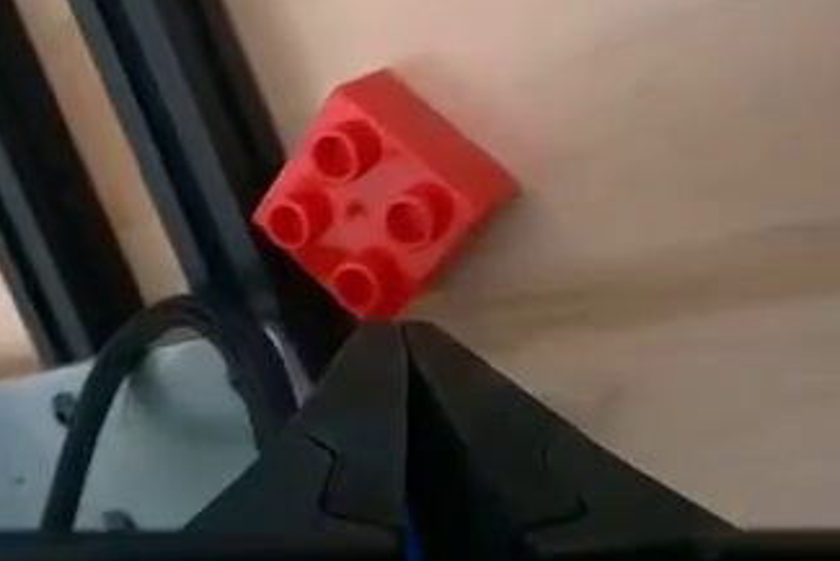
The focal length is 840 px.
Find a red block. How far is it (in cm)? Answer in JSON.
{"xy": [388, 187], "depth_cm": 14.0}
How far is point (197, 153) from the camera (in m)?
0.158
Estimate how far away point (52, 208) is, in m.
0.186
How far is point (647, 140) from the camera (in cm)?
13.4
